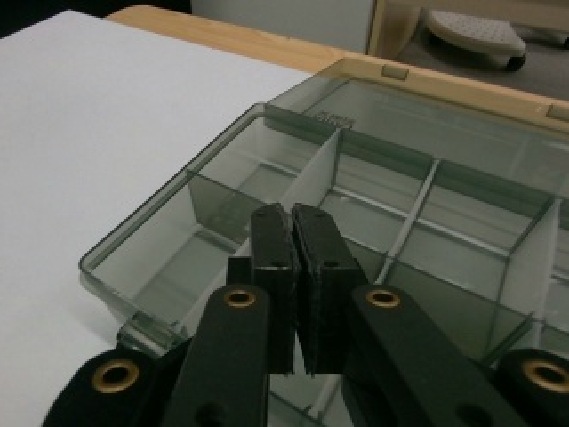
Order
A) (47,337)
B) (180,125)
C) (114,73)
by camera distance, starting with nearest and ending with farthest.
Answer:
(47,337) → (180,125) → (114,73)

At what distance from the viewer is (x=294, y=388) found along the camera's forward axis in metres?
0.148

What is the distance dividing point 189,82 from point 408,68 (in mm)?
174

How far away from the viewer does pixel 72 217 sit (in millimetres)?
206

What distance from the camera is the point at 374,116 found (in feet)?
0.892

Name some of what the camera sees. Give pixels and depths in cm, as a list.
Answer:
- box [171,221]: 17.7 cm

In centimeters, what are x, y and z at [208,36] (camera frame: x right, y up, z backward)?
(-7.7, 17.9, -38.3)

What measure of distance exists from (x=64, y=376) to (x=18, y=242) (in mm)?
85

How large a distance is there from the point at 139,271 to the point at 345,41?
4.372 ft

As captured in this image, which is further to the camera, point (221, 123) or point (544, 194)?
point (221, 123)

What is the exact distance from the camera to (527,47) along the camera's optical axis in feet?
5.358

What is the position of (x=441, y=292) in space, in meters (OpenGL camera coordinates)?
(0.054, -0.028, -0.139)

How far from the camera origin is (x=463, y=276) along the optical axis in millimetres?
187

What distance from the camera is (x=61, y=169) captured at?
0.767ft

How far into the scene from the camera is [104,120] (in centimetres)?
27.1

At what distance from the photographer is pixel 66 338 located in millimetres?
159

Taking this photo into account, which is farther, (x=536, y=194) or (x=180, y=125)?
(x=180, y=125)

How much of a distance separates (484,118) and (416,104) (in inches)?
1.78
